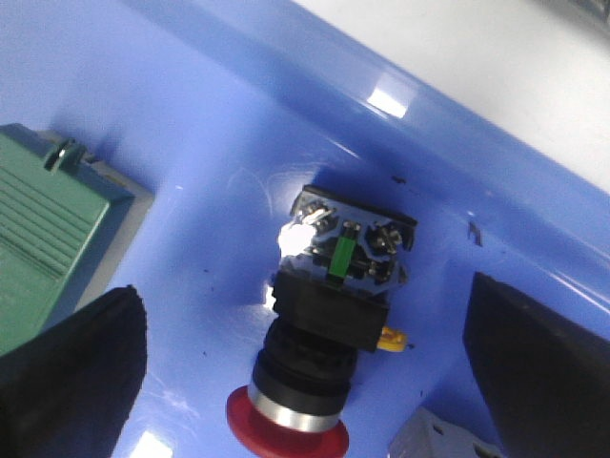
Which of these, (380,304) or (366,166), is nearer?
(380,304)

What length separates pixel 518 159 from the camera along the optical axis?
120mm

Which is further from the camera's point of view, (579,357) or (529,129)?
(529,129)

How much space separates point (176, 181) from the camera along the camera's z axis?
160 mm

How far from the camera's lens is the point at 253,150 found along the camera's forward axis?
15.5cm

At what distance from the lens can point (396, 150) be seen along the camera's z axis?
133 millimetres

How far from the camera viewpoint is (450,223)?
151 millimetres

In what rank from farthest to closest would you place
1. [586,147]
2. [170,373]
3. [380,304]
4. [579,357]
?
[170,373], [586,147], [380,304], [579,357]

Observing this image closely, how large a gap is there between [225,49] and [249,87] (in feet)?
0.05

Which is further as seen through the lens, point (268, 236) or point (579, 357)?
point (268, 236)

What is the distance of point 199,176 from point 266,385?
0.07m

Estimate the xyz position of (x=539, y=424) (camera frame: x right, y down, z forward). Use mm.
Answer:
(40, 37, 81)

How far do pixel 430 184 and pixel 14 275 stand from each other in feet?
0.41

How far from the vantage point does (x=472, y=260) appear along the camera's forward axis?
0.498ft

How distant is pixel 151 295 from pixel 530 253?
4.98 inches

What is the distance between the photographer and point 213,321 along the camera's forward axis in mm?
164

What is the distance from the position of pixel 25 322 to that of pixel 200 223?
59 mm

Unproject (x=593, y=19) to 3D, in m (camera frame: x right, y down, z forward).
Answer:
(0.079, -0.052, 0.130)

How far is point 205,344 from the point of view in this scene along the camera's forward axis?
165mm

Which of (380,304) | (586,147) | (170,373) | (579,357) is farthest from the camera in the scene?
(170,373)

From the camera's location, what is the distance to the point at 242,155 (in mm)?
156

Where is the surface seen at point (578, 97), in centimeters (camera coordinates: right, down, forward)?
(8.5, -3.4, 14.7)

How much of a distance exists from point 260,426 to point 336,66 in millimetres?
100
